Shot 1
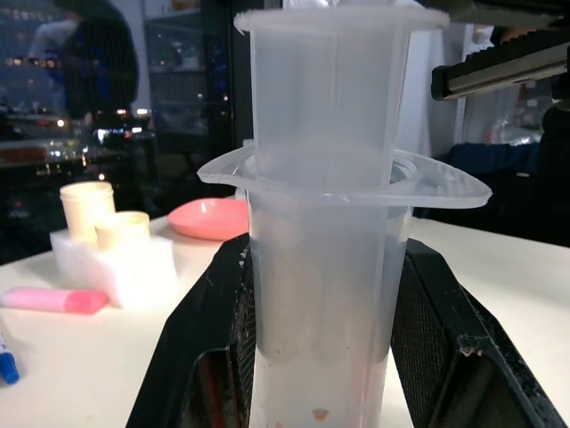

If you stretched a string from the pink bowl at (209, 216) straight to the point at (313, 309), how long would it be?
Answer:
0.605m
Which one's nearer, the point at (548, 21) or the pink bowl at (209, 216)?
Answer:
the point at (548, 21)
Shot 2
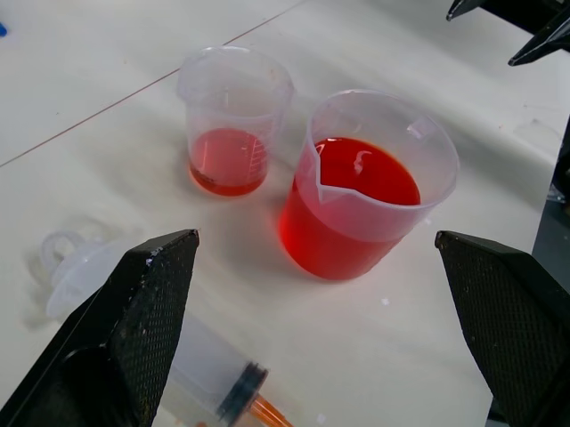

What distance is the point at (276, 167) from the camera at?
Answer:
0.314m
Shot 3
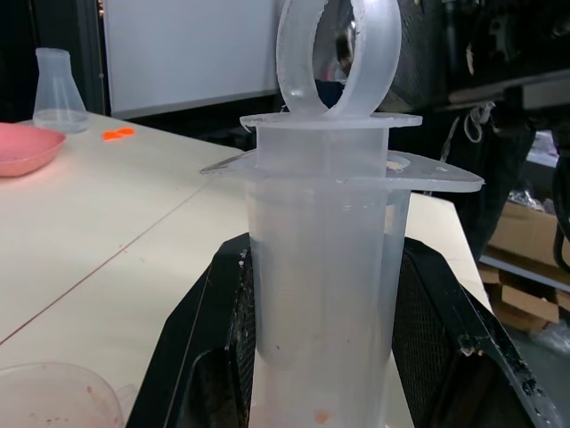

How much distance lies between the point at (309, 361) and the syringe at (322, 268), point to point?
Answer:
0.024m
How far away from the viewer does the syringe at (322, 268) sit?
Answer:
0.075m
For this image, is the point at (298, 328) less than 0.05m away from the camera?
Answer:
no
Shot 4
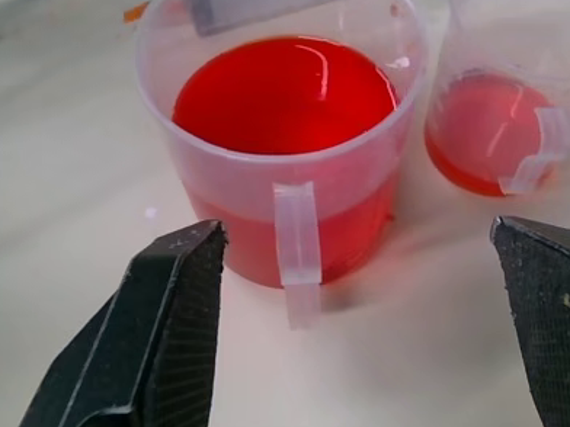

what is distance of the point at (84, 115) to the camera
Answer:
0.296m
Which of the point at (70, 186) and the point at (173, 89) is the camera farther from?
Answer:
the point at (70, 186)
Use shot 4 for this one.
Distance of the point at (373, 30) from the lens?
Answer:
0.215m
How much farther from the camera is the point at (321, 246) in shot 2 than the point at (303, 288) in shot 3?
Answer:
0.158m
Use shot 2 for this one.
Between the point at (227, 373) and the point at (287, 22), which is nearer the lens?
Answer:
the point at (227, 373)
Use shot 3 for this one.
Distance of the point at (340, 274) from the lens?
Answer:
0.075m
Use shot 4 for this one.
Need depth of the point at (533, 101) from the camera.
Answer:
0.217m
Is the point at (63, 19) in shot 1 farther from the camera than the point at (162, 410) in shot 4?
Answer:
yes
